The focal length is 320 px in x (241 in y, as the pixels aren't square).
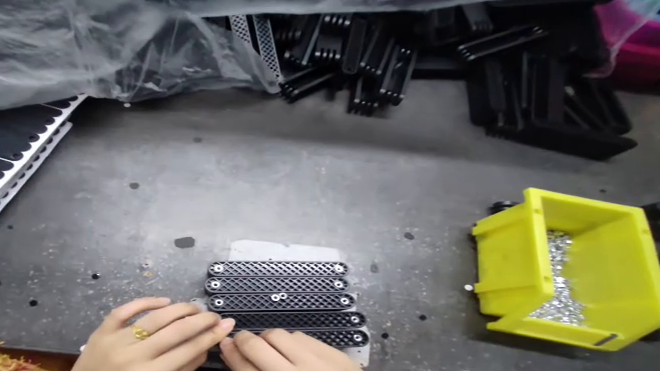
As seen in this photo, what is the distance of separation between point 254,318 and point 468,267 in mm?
265

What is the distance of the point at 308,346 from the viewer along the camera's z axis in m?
0.20

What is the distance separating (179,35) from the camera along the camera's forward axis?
1.250ft

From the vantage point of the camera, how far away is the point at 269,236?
34.5 cm

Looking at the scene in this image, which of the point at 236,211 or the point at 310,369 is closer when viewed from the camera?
the point at 310,369

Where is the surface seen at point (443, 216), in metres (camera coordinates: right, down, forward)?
(0.130, 0.054, 0.450)

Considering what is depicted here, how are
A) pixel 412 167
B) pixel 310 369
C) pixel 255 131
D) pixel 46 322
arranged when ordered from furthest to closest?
pixel 412 167 → pixel 255 131 → pixel 46 322 → pixel 310 369

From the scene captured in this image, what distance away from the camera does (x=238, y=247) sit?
0.32 metres

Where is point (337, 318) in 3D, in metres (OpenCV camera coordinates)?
(0.011, 0.154, 0.277)

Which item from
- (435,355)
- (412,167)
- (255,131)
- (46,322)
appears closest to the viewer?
(46,322)

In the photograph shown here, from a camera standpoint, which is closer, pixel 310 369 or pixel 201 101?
pixel 310 369

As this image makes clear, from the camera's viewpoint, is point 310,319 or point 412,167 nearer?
point 310,319

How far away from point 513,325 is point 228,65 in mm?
464

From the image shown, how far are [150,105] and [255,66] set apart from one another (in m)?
0.15

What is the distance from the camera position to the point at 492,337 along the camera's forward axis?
1.180 feet

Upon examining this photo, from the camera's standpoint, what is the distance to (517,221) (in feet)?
1.29

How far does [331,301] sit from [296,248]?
3.46 inches

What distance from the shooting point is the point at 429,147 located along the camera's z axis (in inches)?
20.62

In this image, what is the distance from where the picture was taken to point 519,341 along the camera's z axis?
0.37 metres

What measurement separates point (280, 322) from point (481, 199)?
0.34 metres

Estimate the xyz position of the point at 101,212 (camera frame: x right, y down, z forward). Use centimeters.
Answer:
(-23.7, 2.8, 29.0)

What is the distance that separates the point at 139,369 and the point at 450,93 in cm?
62.6

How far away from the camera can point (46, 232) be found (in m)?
0.25
